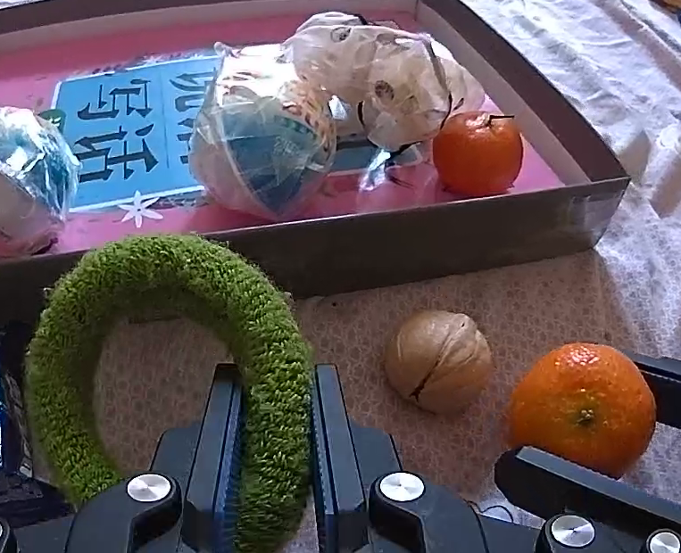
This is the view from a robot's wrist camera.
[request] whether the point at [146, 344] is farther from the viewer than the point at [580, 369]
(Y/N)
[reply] Y
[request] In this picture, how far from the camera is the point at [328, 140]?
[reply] 187 millimetres
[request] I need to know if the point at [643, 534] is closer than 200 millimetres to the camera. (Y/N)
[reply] Y
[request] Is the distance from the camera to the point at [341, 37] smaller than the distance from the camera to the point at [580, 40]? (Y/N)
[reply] Y
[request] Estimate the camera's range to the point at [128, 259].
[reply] 118 millimetres
